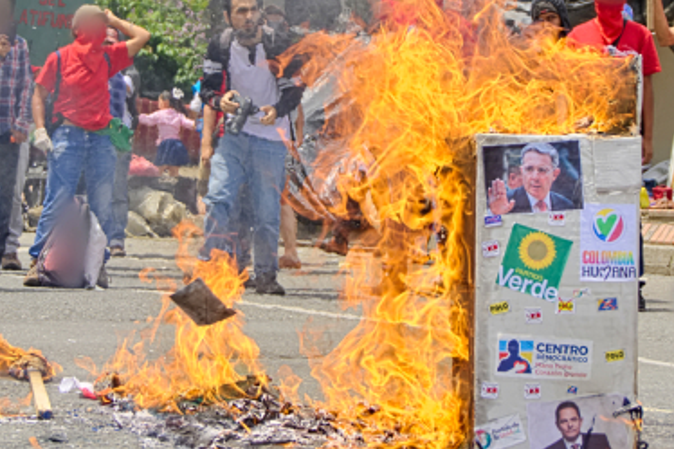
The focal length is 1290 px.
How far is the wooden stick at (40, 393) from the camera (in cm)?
417.2
